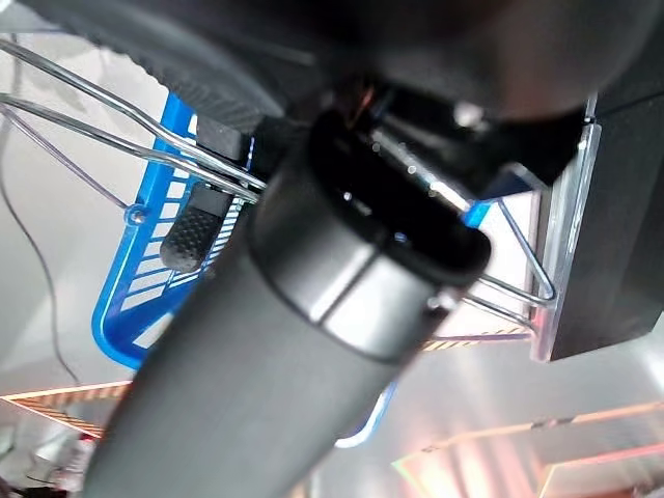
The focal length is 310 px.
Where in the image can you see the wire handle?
[95,130]

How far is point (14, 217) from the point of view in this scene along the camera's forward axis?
2.153 ft

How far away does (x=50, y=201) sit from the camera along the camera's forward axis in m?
0.64

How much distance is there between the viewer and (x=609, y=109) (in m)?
0.45

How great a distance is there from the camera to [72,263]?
0.75 metres

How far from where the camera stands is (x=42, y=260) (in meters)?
0.74

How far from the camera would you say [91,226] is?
2.247 feet

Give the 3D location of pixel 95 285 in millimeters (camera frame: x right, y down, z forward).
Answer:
(-616, 56, 802)

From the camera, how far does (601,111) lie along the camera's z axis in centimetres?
45.2

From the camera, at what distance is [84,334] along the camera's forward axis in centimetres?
92.5
